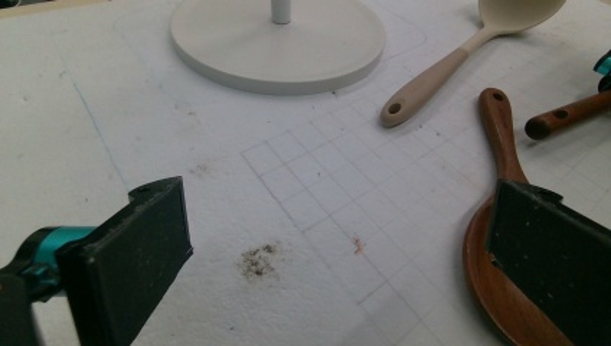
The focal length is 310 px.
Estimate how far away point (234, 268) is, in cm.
16.3
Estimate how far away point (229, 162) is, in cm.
20.6
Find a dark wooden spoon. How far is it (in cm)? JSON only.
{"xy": [526, 327], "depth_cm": 14.5}
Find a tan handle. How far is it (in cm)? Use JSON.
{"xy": [408, 100], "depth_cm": 24.0}
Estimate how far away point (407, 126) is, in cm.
24.4
